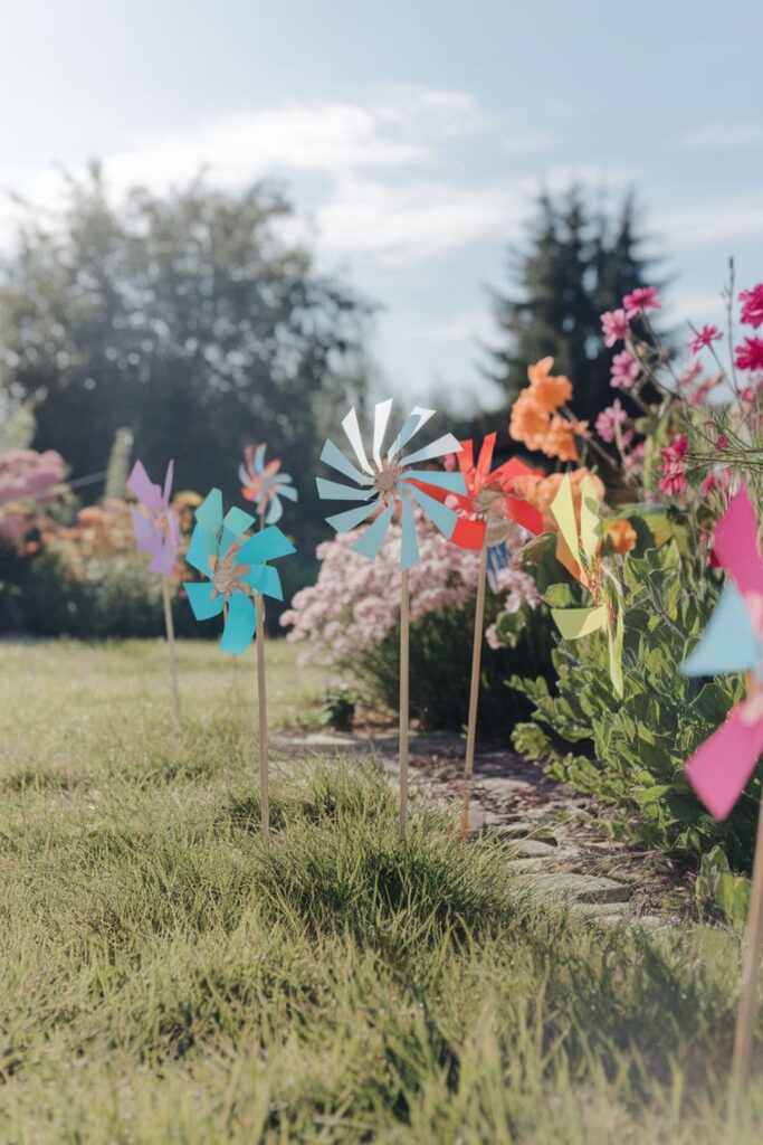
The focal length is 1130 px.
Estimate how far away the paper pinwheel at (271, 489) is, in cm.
548.0
